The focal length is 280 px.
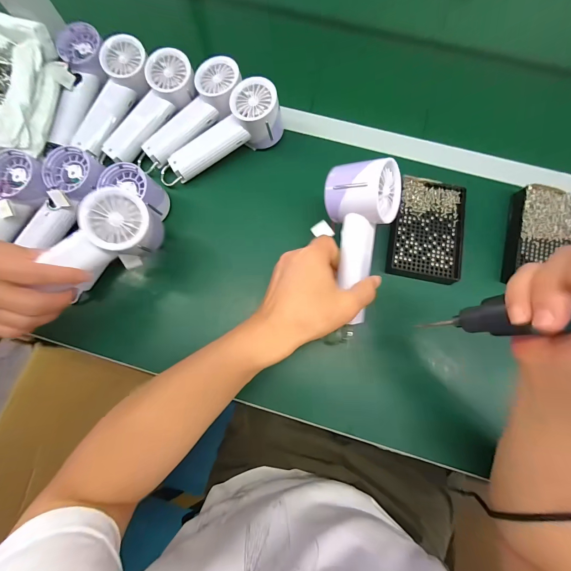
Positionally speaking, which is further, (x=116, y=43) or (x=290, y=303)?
(x=116, y=43)

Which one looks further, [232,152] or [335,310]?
[232,152]

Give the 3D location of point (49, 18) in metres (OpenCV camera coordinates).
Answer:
(-0.336, -0.380, 0.392)

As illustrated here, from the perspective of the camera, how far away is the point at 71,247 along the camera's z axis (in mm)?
274

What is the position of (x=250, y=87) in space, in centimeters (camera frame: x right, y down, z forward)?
(-4.6, -26.2, 36.5)

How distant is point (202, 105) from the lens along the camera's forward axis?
1.324 ft

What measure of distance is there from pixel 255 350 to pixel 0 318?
0.230m

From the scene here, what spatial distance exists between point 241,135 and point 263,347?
0.985 ft

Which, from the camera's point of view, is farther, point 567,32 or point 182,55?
point 567,32

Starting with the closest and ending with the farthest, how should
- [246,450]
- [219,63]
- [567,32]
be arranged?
1. [219,63]
2. [246,450]
3. [567,32]

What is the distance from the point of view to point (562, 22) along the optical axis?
21.27 inches

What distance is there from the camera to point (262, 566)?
253 mm

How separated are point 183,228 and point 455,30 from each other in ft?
2.254

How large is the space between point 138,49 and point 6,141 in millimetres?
214

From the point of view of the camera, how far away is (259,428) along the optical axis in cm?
46.5

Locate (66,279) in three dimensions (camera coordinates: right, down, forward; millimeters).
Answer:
(-214, -6, 268)

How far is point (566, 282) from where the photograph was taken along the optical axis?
0.519 ft

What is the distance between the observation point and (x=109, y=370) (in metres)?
0.453

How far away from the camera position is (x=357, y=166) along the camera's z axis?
27.8 centimetres

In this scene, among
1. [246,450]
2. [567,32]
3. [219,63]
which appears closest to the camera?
[219,63]

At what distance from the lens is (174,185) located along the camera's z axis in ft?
1.309

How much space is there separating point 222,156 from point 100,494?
414 mm

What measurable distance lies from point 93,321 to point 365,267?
0.362 metres
